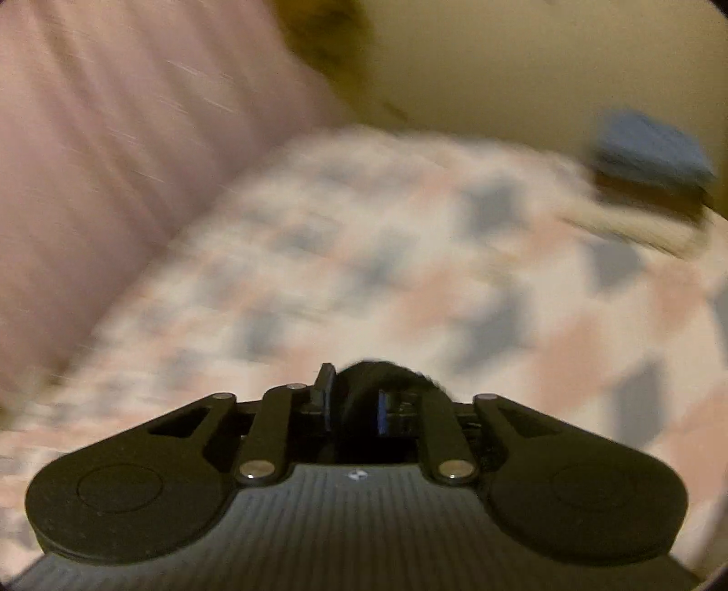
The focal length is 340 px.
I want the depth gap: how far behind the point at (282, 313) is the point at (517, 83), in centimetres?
66.4cm
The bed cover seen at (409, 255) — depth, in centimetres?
60.3cm
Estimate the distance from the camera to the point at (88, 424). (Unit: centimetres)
62.6cm
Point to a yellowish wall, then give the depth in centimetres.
(523, 67), 121.2cm
